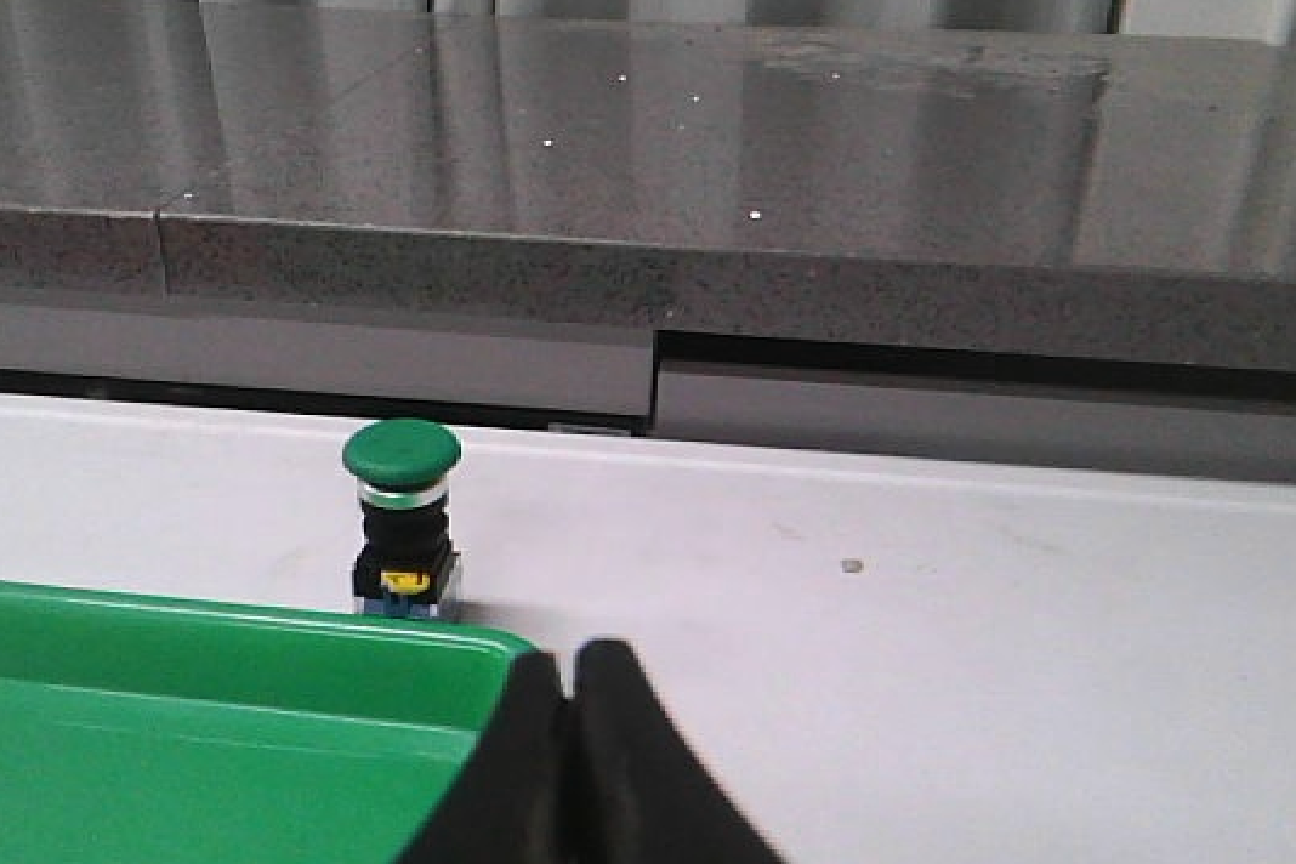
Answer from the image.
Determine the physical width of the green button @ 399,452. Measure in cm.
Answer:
About 3.7 centimetres.
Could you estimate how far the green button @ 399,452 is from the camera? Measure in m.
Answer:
About 0.387 metres.
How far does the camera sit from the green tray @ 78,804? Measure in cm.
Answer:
About 35.0 centimetres.
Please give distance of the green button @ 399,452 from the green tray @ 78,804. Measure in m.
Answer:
About 0.139 metres.
